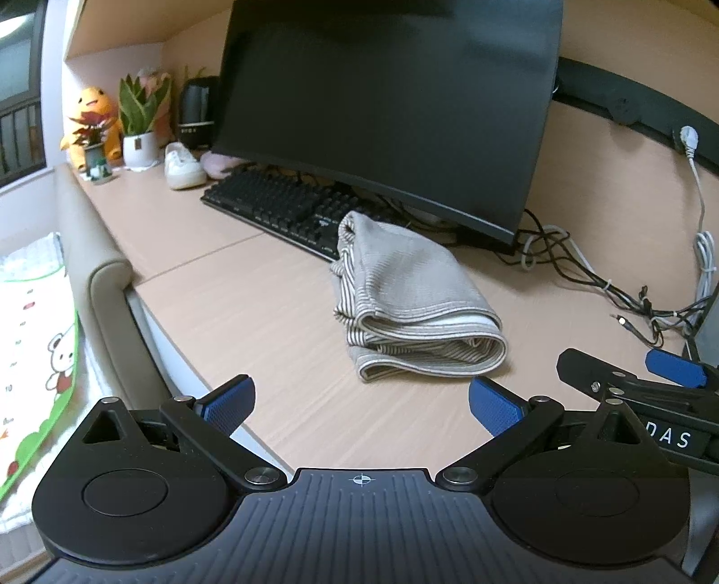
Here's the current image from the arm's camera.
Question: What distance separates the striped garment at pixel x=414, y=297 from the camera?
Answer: 32.6 centimetres

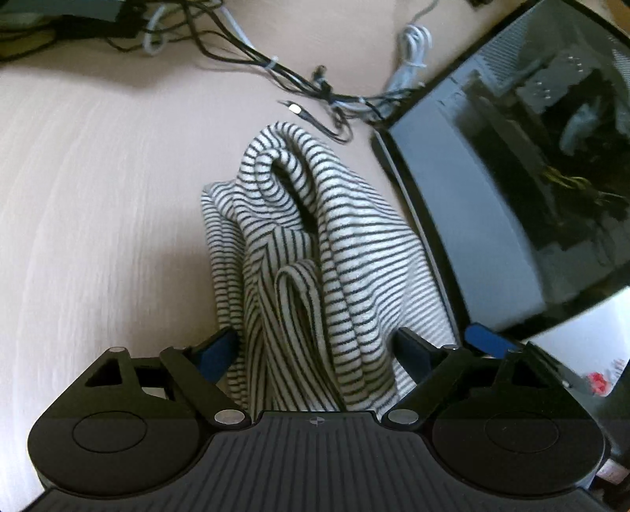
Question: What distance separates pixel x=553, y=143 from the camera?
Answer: 22.1 centimetres

